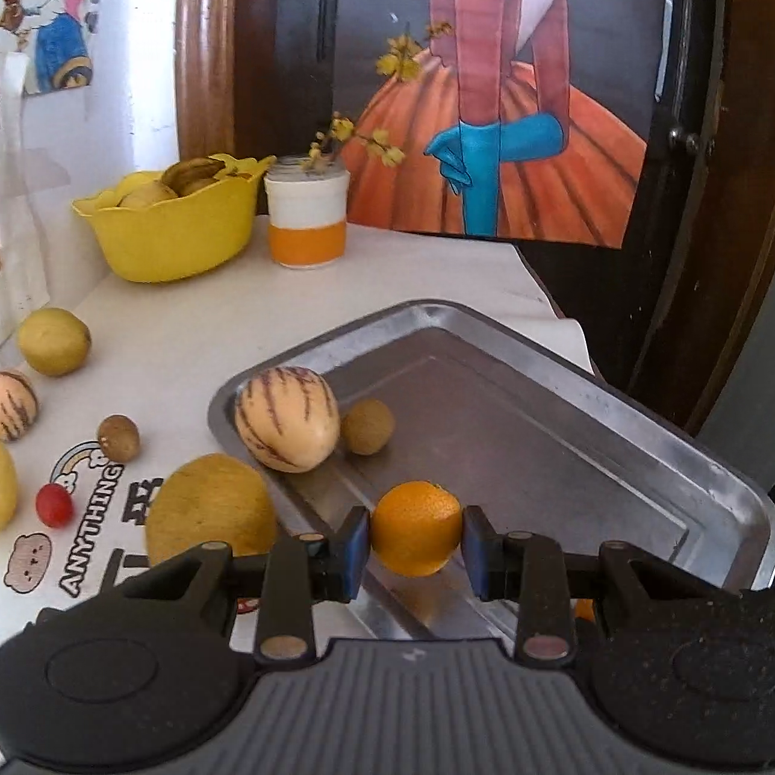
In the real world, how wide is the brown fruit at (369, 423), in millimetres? Best guess: 25 millimetres.
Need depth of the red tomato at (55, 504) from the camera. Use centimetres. 17.4 centimetres from the camera.
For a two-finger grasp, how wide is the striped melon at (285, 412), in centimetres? roughly 4.9 centimetres
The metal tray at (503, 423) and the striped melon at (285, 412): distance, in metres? That's roughly 0.129 metres.
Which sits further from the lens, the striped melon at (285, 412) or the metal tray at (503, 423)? I'd go with the metal tray.
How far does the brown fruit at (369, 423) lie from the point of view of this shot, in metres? Its depth is about 0.229 metres.
